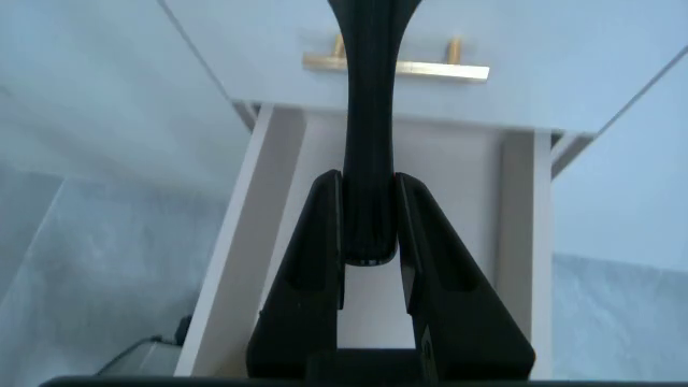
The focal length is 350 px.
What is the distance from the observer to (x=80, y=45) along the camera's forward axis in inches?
14.75

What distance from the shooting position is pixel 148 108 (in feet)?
1.561

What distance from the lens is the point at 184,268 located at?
1006 millimetres

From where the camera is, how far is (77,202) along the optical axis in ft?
3.739

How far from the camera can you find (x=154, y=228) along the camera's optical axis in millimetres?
1065

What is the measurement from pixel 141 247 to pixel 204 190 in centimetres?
40.3

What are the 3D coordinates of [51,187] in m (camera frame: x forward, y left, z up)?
(1.090, 0.897, 0.020)

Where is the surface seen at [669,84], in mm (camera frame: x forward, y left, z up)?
(291, -273, 91)

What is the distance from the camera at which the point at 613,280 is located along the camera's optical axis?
2.687 feet

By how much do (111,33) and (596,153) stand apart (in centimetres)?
53.3

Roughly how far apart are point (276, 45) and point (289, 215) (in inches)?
10.97

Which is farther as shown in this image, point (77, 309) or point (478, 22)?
point (77, 309)

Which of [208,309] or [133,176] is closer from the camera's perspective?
[208,309]

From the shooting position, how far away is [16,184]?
3.283 ft

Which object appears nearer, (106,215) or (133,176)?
(133,176)

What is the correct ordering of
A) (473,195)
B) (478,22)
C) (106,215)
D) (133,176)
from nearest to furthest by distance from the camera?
(478,22)
(473,195)
(133,176)
(106,215)

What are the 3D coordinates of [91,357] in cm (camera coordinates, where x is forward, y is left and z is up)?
(97.0, 68.5, -45.1)

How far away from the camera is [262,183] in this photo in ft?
1.545

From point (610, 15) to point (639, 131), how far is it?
0.550ft

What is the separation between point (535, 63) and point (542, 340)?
0.270 m

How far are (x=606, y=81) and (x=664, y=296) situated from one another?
2.551 feet

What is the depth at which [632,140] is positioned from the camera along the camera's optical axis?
0.366 metres

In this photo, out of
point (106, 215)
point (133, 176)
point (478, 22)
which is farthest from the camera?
point (106, 215)
